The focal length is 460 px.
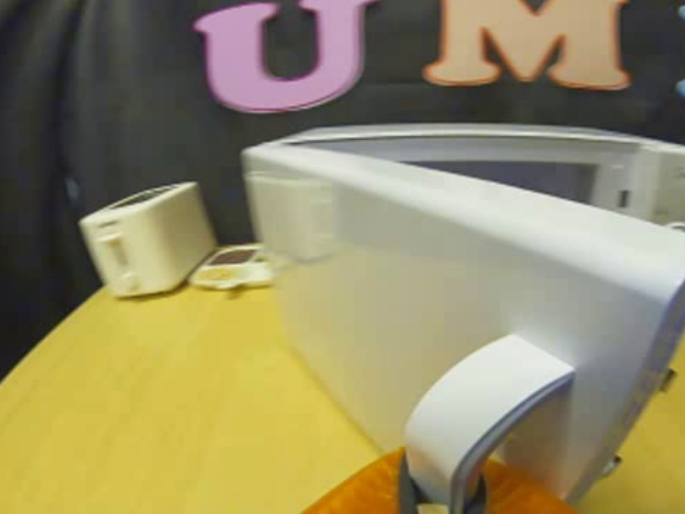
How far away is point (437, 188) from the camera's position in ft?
0.464

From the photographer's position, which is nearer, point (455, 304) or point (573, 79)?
point (455, 304)

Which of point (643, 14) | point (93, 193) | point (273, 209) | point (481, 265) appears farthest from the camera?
point (93, 193)

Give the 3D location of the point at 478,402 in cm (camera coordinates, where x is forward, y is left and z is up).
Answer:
(9.5, -3.1, -3.8)

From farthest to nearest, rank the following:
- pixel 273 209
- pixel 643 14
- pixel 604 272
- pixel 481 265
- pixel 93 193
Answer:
pixel 93 193 > pixel 643 14 > pixel 273 209 > pixel 481 265 > pixel 604 272

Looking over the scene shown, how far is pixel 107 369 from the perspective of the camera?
0.438 metres

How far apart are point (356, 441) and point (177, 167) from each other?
62.3 cm

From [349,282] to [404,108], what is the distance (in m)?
0.528

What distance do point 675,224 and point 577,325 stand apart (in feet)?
1.079

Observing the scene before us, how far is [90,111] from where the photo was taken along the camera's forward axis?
2.238 ft

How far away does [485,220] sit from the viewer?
115mm

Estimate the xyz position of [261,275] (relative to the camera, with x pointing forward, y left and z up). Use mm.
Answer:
(620, 115, -27)

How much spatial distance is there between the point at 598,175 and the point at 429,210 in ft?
0.958

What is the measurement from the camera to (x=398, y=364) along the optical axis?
18.7 centimetres

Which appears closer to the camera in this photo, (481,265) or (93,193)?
(481,265)

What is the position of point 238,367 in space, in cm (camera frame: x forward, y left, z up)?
(41.5, 10.4, -11.8)

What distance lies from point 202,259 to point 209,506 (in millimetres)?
517

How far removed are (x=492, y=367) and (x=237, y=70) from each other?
68.9 cm

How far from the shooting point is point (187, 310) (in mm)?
561

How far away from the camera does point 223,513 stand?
0.244 metres

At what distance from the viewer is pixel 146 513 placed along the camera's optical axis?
0.801 feet

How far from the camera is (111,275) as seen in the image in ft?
1.975
